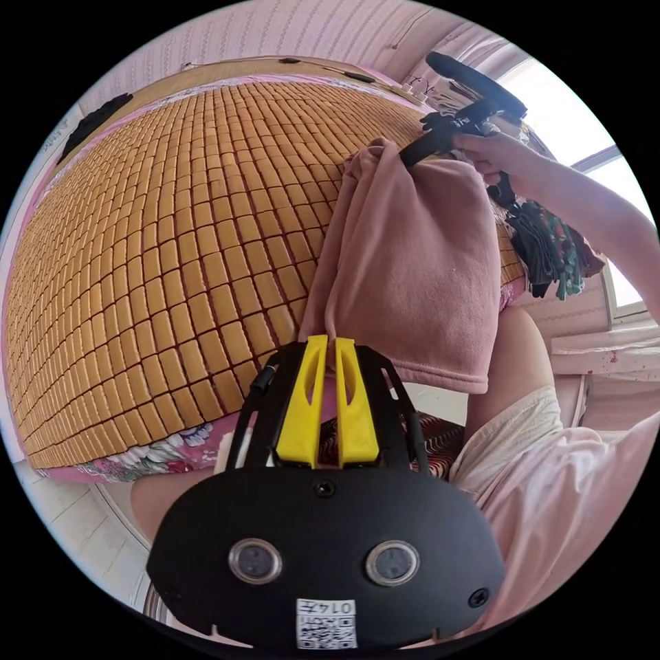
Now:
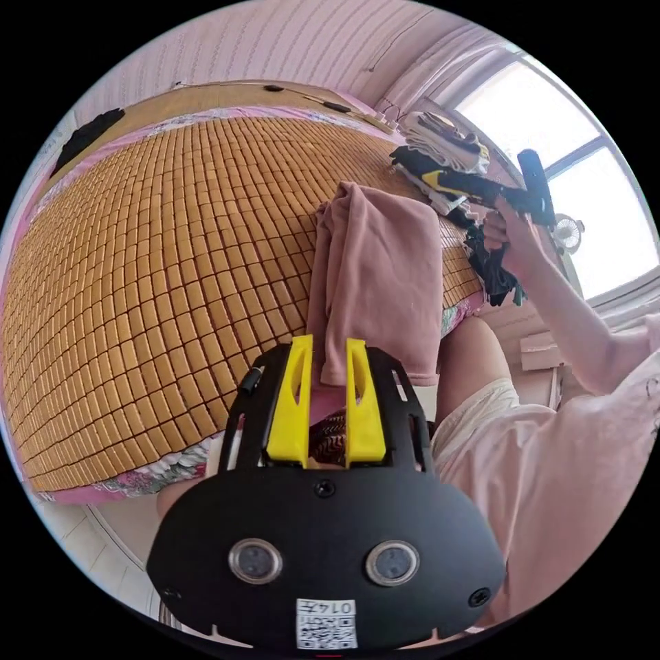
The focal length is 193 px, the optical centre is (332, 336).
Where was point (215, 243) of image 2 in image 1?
[201, 195]
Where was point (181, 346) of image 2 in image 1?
[147, 318]
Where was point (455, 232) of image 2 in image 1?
[496, 209]
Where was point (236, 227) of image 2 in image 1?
[229, 177]
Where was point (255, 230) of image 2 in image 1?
[253, 179]
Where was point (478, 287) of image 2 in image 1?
[521, 273]
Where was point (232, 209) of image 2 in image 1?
[228, 160]
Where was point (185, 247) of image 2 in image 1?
[167, 203]
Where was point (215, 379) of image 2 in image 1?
[181, 363]
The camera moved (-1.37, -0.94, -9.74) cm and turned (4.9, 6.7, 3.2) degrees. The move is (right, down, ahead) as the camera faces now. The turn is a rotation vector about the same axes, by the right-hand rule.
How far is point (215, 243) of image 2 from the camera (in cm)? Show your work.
Same point in image 1: (201, 195)
Lens distortion: too large to triangulate
Depth ≈ 28.7 cm
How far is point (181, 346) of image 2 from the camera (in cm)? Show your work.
Same point in image 1: (147, 318)
Lens distortion: too large to triangulate
Depth ≈ 23.8 cm
